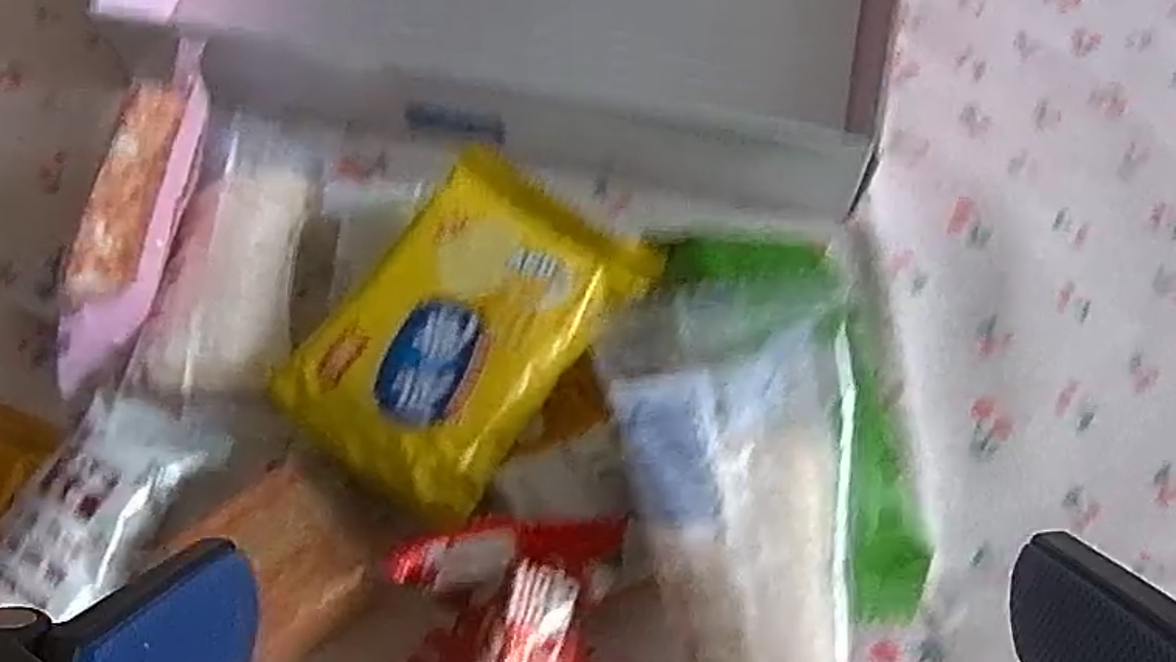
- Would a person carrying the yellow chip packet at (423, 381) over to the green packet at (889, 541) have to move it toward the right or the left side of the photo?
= right
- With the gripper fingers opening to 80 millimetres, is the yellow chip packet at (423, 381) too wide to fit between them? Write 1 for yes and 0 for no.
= 0
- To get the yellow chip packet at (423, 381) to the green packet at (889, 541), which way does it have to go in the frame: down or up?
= down
